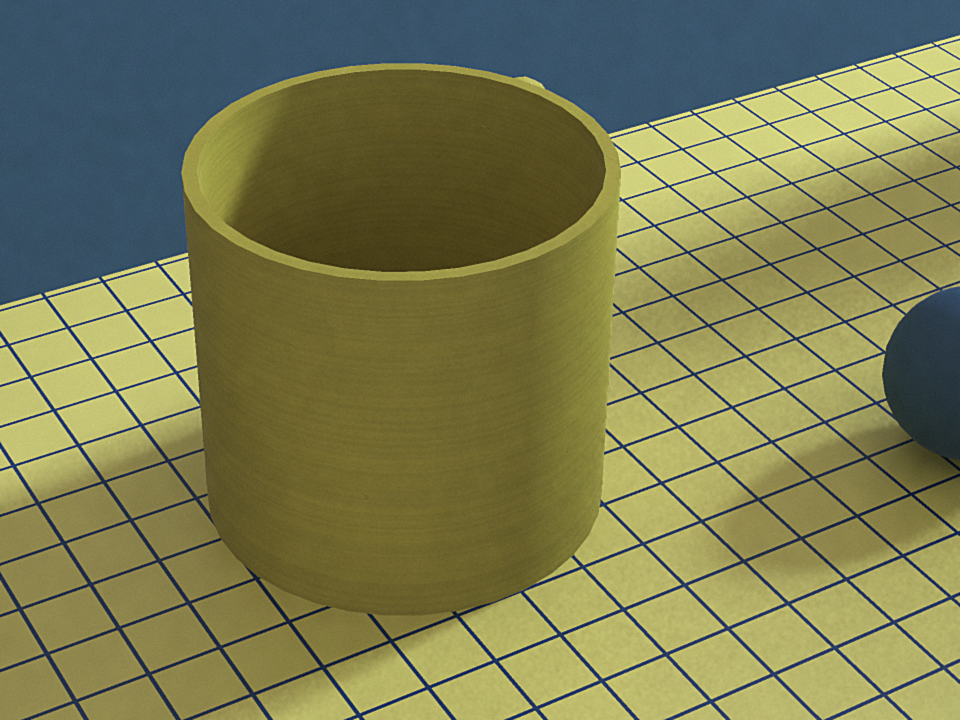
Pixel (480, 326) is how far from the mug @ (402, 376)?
1.8 cm
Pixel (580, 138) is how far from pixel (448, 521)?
8.6 cm
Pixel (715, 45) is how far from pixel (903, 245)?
54.1 cm
